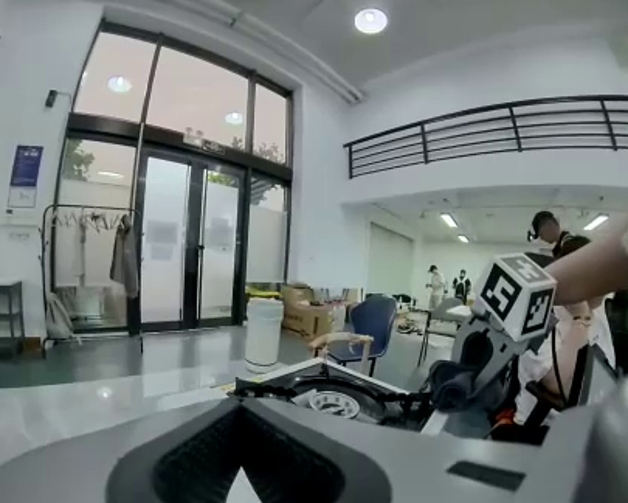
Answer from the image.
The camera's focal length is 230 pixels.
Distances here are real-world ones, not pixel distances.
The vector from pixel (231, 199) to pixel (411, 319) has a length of 4.90 meters.
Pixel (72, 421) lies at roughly 0.17 meters from the camera.
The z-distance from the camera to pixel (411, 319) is 5.67 meters.
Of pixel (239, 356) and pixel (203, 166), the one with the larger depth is pixel (203, 166).
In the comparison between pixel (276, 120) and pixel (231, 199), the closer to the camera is pixel (231, 199).
